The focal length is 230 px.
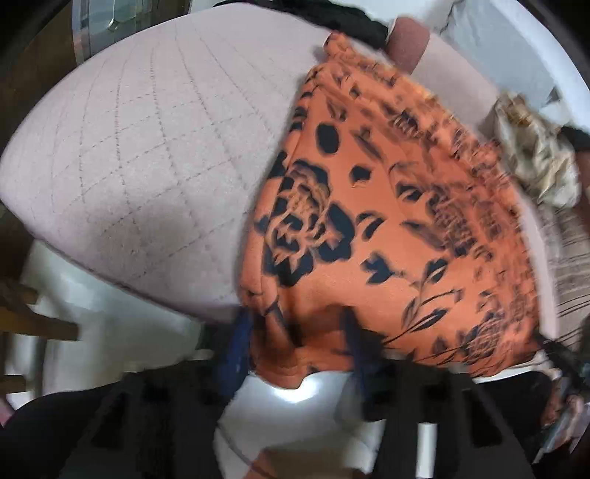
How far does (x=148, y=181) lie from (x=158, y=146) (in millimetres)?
25

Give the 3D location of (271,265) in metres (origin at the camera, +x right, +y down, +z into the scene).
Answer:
(-0.011, 0.006, 0.111)

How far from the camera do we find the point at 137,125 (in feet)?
0.35

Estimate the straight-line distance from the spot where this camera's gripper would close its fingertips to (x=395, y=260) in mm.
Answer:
71

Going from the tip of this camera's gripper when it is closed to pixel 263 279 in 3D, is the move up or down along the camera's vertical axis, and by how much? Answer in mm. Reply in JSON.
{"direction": "up", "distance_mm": 23}

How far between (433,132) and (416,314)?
0.806 feet

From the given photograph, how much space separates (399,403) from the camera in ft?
0.17

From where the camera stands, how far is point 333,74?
176 mm

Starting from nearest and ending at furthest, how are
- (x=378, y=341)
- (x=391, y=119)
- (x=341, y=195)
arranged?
(x=378, y=341)
(x=341, y=195)
(x=391, y=119)

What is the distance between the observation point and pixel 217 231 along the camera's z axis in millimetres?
106

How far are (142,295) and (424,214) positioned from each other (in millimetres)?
193

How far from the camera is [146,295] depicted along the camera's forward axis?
9.3 centimetres

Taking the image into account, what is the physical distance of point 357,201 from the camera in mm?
132

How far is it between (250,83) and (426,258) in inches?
7.74

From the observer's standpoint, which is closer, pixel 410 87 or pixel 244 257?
pixel 244 257

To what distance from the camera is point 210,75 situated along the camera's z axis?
0.14 meters

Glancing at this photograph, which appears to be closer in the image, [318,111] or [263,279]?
[263,279]

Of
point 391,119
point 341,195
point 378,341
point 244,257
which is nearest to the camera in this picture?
point 378,341

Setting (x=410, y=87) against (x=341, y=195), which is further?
(x=410, y=87)

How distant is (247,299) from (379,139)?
0.16 metres

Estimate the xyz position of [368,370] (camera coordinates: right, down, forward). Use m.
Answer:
(0.027, 0.043, 0.072)

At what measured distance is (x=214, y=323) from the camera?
10.3 centimetres

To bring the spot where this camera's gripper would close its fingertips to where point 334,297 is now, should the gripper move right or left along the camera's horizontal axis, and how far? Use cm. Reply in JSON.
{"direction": "right", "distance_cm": 2.2}

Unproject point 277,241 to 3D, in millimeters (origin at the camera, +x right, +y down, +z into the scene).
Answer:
(-8, -6, 113)

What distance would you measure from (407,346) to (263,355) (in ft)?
0.34

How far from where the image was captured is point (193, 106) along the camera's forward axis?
122 mm

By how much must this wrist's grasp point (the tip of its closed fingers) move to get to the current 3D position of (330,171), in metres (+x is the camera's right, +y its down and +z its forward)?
(0.022, -0.085, 0.000)
